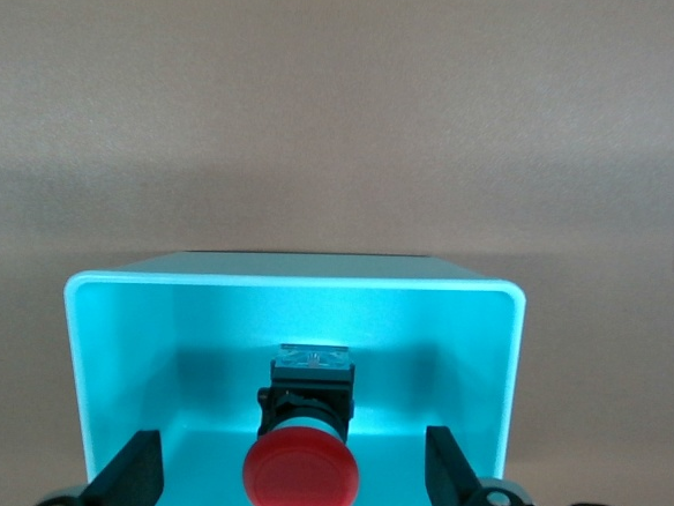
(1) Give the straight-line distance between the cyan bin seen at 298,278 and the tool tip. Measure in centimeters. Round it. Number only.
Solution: 7
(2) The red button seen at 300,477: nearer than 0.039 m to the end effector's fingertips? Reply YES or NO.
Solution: YES.
